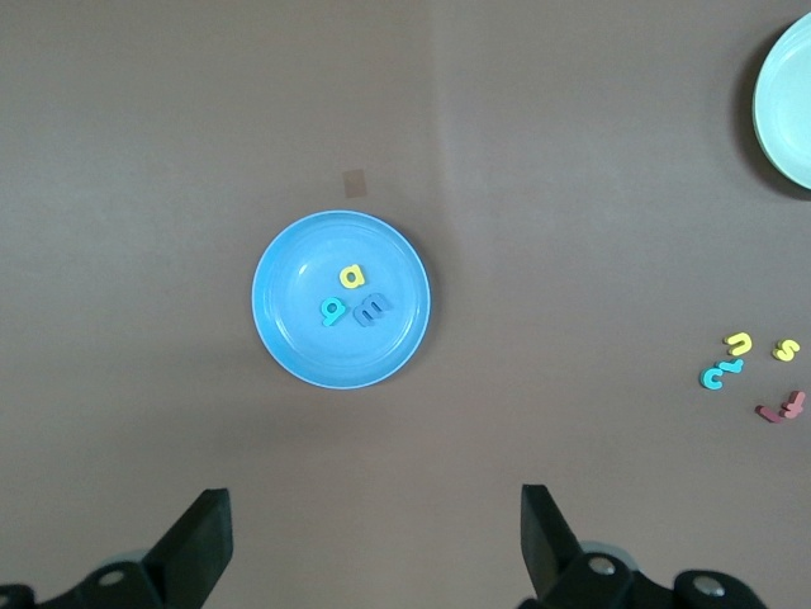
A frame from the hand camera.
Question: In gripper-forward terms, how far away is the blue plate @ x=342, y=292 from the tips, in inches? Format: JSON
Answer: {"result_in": 15.8}

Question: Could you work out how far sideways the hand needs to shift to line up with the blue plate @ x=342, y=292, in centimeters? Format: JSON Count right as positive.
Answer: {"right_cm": -6.6}

